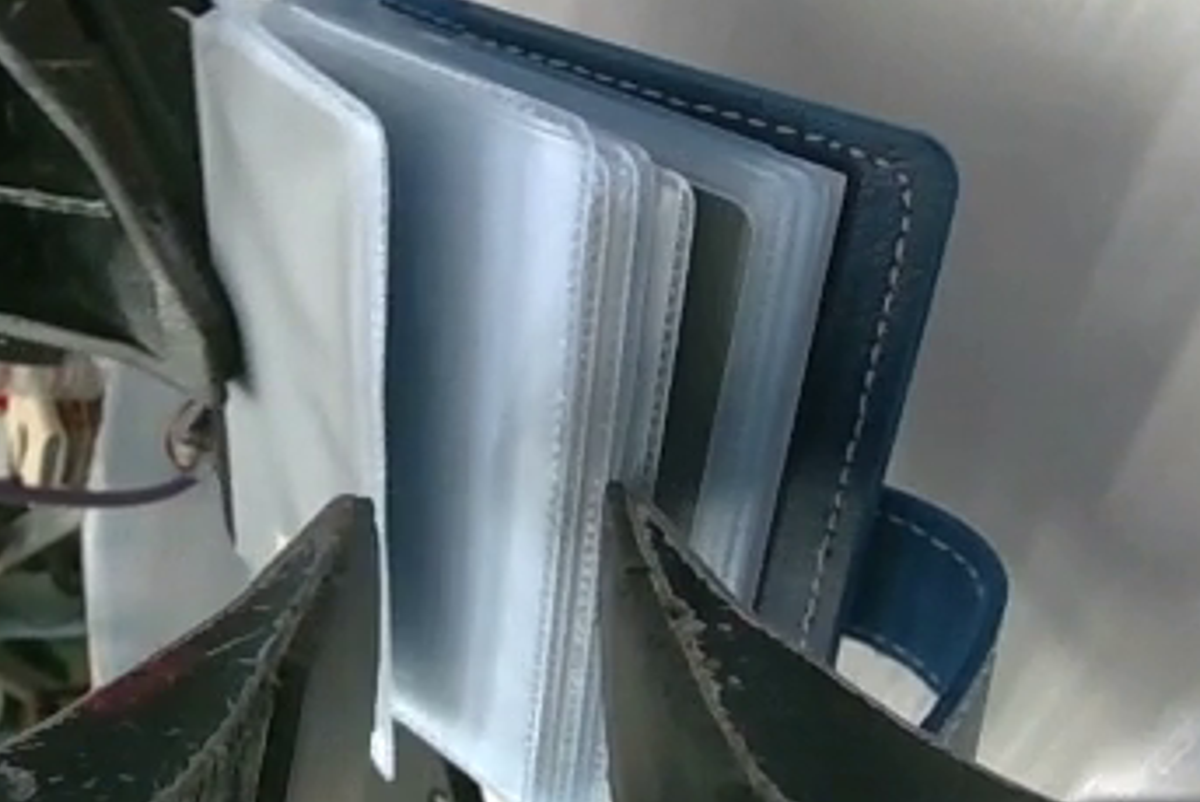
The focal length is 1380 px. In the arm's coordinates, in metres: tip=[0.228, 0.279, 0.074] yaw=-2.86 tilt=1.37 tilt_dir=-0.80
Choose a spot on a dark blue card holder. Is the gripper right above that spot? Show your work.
Dark blue card holder: pixel (879, 569)
Going straight down, the gripper lands at: (518, 523)
Gap right in the picture ≈ 0.015 m
Gap up in the picture ≈ -0.004 m
Picture right, in the arm's axes = (cos(yaw), sin(yaw)) = (cos(-2.86), sin(-2.86)) = (-0.961, -0.278)
Picture up, in the arm's axes = (-sin(yaw), cos(yaw)) = (0.278, -0.961)
Move = gap right × picture right + gap up × picture up = 0.015 × (-0.961, -0.278) + (-0.004) × (0.278, -0.961) = (-0.016, 0.000) m
Goal = tip + move = (0.228, 0.279) + (-0.016, 0.000) = (0.212, 0.279) m
Length of the move = √((-0.016)² + 0.000²) = 0.016 m
Lined up (within 0.02 m)? 0.016 < 0.02, so yes
